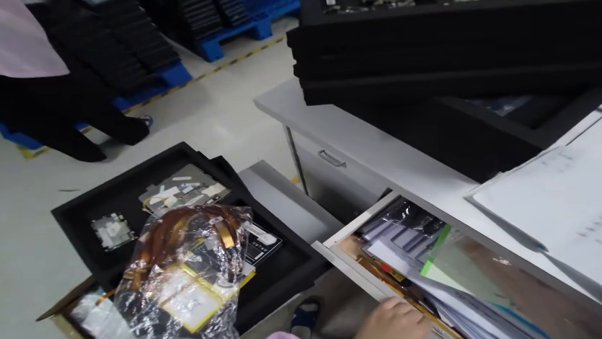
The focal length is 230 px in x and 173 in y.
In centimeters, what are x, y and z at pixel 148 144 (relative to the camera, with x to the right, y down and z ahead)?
(-97.0, -19.5, 159.1)

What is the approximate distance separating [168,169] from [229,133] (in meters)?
1.504

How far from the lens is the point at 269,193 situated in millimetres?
541

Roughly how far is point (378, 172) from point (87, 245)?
529 mm

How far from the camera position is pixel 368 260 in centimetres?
41.7

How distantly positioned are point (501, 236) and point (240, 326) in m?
0.415

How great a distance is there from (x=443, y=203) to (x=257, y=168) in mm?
438

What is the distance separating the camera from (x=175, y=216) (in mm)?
377

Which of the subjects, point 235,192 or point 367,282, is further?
point 235,192

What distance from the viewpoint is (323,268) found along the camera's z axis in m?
0.347

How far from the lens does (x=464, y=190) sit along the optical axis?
332 mm

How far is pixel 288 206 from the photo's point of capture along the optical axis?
0.517 m

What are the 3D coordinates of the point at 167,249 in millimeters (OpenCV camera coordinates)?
(-225, 175, 368)

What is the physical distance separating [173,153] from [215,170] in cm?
10.5

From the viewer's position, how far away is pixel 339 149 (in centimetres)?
41.9

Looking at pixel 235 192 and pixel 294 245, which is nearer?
pixel 294 245

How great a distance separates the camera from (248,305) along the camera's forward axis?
0.299m

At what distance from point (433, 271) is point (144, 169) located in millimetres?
606

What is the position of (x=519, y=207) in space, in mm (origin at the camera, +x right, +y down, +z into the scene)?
(309, 69, 299)

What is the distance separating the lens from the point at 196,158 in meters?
0.497
